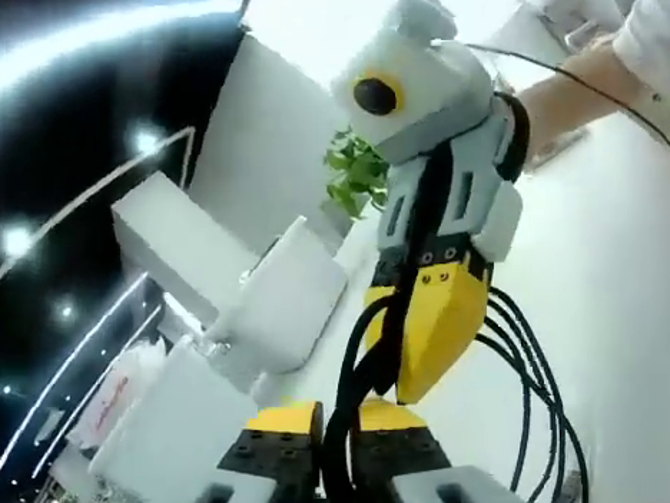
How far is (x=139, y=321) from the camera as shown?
4.448 m

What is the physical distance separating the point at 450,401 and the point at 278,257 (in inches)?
22.65

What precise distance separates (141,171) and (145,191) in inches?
17.39

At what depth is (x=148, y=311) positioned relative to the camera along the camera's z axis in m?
4.578

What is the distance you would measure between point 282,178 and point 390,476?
3.280 m

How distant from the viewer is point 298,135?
9.026 feet

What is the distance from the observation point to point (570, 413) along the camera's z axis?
15.2 cm

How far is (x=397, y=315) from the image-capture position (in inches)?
4.98

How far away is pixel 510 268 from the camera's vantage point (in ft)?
1.125

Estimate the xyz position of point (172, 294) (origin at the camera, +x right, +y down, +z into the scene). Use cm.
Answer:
(-176.4, 46.5, 292.3)

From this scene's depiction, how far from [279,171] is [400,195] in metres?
3.134

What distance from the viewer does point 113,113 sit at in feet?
6.256

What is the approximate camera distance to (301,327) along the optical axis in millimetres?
739

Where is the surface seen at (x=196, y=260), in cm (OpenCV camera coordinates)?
(-130.2, 8.0, 264.1)

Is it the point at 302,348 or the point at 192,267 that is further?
the point at 192,267

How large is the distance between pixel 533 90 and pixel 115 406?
0.816m

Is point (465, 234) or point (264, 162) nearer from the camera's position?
point (465, 234)

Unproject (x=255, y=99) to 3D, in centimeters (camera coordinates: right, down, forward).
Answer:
(-79.4, -151.1, 267.0)

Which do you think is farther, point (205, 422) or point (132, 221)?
point (132, 221)

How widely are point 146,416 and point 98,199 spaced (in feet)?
10.183

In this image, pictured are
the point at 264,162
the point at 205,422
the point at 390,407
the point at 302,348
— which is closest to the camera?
the point at 390,407

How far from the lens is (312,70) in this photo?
2289 millimetres

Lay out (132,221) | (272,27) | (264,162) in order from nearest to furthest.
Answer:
(272,27) → (132,221) → (264,162)
